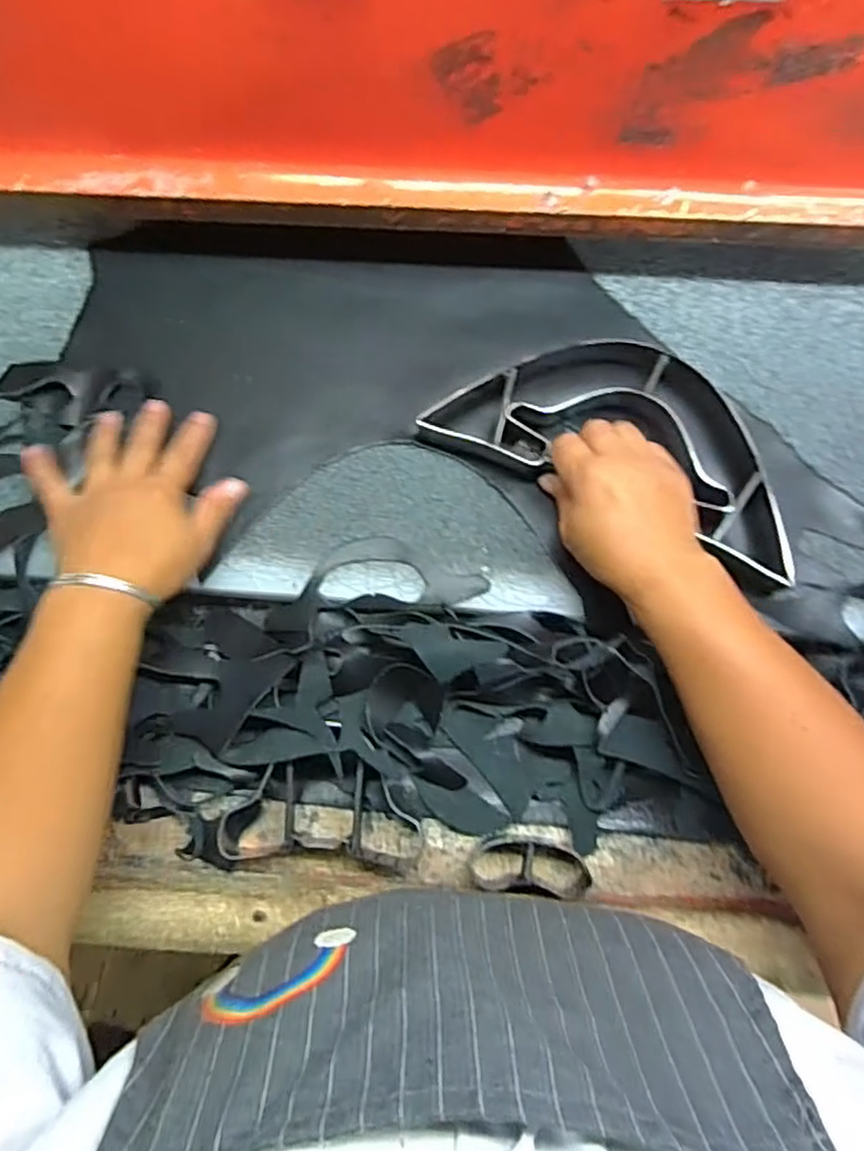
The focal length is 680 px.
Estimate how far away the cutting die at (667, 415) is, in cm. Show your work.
Endpoints: (420, 414), (794, 585)
Actual size ≈ 29.7 cm
Size in the image = sqrt((794 - 420)^2 + (585 - 414)^2) = 411 px
Distance = focal length * actual size / size in the image = 680 * 29.7 / 411 = 49.1 cm
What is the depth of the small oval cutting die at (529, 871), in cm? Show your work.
Endpoints: (467, 861), (590, 874)
Actual size ≈ 8.2 cm
Size in the image = sqrt((590 - 467)^2 + (874 - 861)^2) = 124 px
Distance = focal length * actual size / size in the image = 680 * 8.2 / 124 = 45.0 cm
